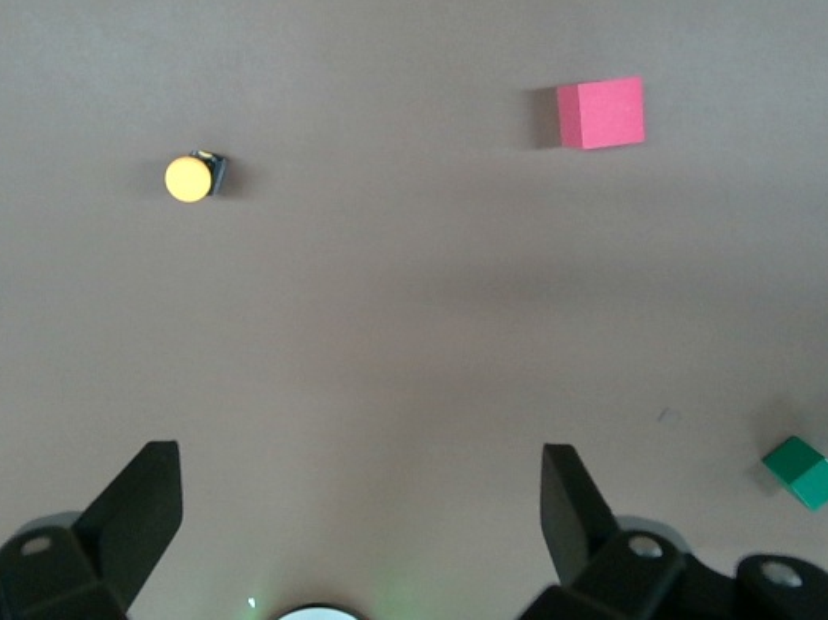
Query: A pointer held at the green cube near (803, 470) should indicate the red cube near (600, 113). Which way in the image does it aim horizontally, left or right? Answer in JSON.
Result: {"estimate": "left"}
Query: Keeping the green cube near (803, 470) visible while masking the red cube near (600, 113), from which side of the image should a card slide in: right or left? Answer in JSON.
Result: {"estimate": "left"}
